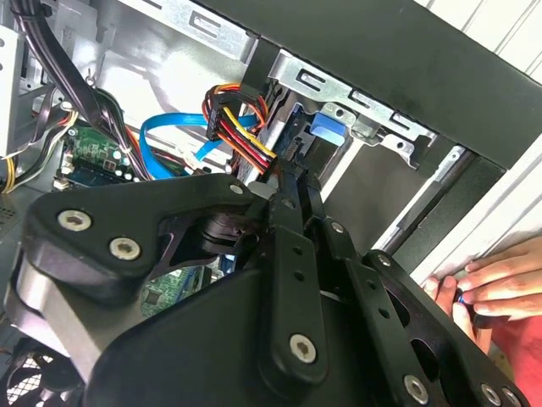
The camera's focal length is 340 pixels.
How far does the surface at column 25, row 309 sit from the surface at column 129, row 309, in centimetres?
2.6 centimetres

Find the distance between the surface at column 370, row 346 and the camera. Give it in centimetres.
7.7 centimetres

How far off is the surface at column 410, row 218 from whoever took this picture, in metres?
0.179 metres

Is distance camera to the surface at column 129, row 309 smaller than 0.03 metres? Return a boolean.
false

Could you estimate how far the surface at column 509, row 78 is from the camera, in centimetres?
13.8 centimetres

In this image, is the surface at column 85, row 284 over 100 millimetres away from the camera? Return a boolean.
false

